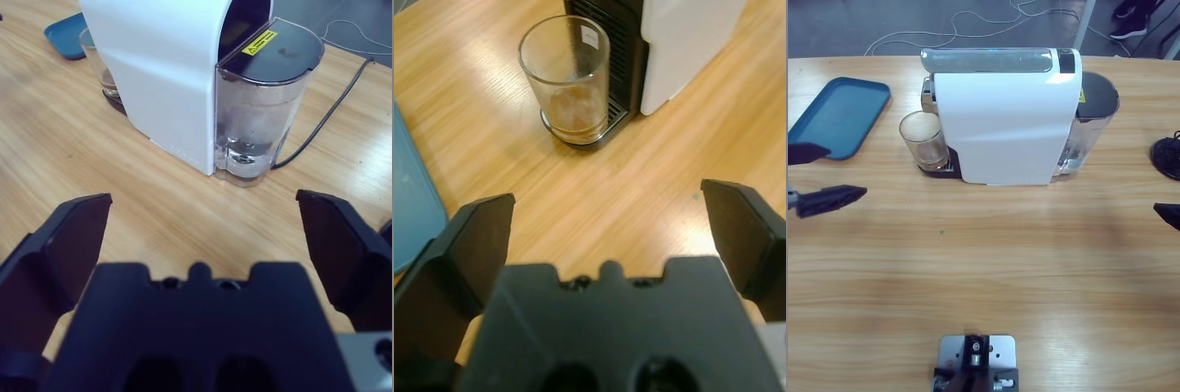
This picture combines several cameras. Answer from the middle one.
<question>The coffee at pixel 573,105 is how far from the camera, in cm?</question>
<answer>Roughly 22.4 centimetres</answer>
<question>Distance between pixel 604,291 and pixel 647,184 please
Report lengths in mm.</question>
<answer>Roughly 230 millimetres</answer>
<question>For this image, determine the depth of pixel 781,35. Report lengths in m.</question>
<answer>Roughly 0.339 metres</answer>
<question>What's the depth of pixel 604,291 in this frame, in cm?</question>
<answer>Roughly 5.0 centimetres</answer>
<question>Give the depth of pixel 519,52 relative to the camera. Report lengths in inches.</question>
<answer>Roughly 8.5 inches</answer>
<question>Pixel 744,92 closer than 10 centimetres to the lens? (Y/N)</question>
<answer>N</answer>
